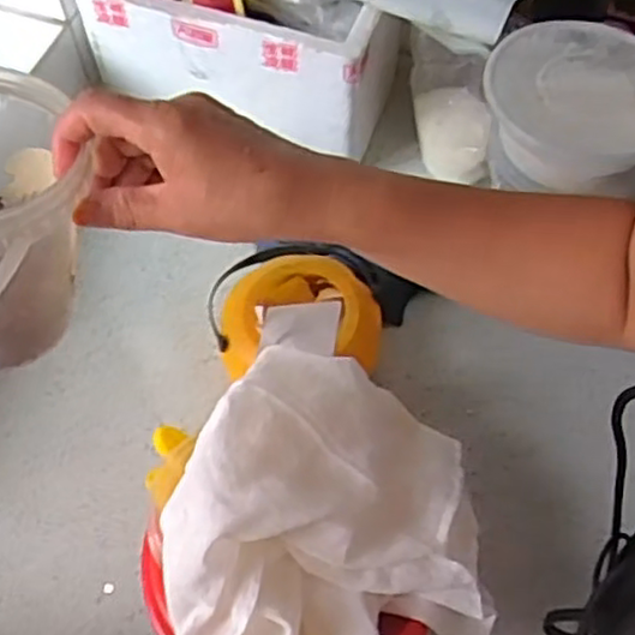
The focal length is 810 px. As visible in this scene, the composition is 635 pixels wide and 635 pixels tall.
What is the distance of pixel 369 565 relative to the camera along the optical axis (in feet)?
1.55

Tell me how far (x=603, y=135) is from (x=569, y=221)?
0.518 ft

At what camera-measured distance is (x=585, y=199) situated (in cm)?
43.3

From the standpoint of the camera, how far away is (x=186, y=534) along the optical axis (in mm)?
433

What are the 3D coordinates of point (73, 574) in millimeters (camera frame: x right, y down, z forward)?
(-176, 186, 611)

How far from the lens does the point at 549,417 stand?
0.65 metres

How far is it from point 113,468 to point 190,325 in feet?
0.44

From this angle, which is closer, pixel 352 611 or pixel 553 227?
pixel 553 227

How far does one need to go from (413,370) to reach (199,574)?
0.30 meters

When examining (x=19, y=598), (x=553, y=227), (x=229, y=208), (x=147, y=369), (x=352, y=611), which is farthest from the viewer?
(x=147, y=369)

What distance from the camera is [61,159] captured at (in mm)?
395

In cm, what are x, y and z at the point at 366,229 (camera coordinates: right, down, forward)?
(2.5, -4.3, 39.4)

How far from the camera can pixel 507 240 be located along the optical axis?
414mm

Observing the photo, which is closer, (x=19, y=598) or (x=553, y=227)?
(x=553, y=227)

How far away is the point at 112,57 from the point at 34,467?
1.206 ft

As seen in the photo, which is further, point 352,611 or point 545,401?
point 545,401

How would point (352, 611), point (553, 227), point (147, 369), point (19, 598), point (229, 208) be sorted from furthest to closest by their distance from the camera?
point (147, 369) → point (19, 598) → point (352, 611) → point (553, 227) → point (229, 208)

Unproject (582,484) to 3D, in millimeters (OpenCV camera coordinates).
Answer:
(208, 130, 626)

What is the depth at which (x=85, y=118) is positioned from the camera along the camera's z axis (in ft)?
1.25

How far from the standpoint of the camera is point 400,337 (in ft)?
2.28

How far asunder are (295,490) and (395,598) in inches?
3.72

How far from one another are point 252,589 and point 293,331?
0.21 meters

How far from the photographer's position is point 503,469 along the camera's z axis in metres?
0.64
